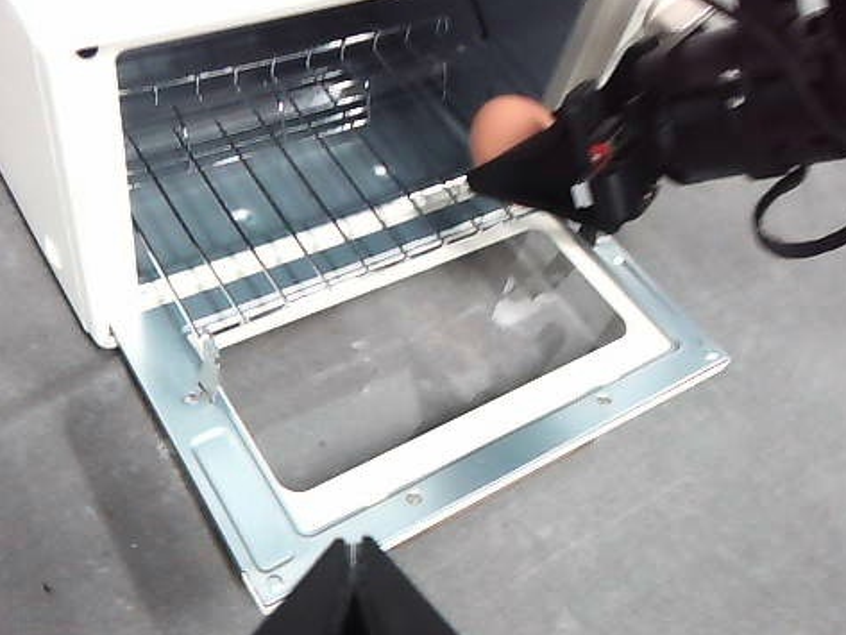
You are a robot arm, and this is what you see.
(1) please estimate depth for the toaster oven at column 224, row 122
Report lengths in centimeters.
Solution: 52.6 cm
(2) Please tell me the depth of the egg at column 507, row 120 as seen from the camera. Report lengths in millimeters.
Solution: 435 mm
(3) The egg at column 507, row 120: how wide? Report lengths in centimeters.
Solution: 4.2 cm
